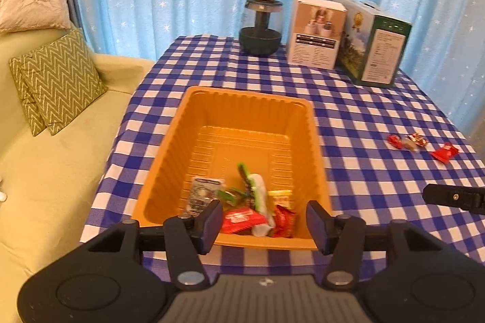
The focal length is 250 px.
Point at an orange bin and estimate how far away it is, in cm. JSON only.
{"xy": [218, 128], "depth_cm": 44.7}
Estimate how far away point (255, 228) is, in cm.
28.4
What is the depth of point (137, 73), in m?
1.031
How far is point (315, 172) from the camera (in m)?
0.320
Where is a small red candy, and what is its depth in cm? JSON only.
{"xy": [443, 154], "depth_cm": 44.8}
